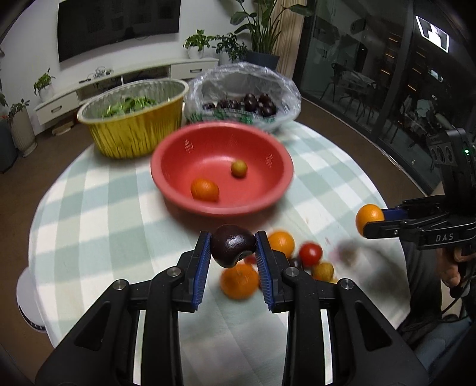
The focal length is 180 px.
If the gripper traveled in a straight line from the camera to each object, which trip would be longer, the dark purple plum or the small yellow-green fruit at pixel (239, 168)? The small yellow-green fruit
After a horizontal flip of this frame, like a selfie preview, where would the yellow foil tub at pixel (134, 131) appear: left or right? Right
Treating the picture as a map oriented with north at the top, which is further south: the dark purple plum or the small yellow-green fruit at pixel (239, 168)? The dark purple plum
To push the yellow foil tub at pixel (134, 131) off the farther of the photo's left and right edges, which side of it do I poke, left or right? Left
